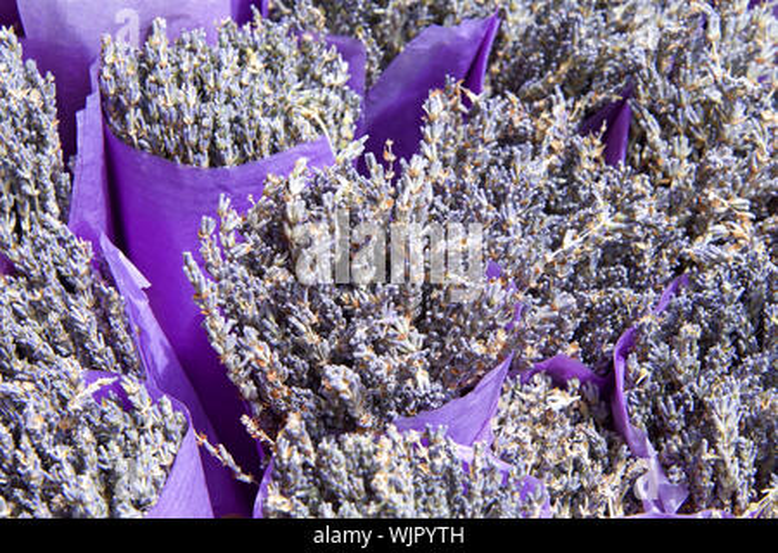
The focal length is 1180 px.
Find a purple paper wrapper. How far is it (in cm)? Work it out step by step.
Pixel: (166, 232)
Edges: (94, 66), (249, 508)
Apparent size = sqrt((249 - 94)^2 + (508 - 66)^2) = 468 px
Real size: about 22.8 cm
Distance = focal length * real size / apparent size = 1180 * 22.8 / 468 = 57.5 cm
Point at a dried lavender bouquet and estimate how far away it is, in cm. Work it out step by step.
Pixel: (351, 317)
Edges: (185, 254), (500, 358)
Apparent size = sqrt((500 - 185)^2 + (358 - 254)^2) = 332 px
Real size: about 14.5 cm
Distance = focal length * real size / apparent size = 1180 * 14.5 / 332 = 51.5 cm
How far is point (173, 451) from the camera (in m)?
0.503
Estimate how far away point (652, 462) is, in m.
0.548
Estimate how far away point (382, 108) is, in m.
0.660
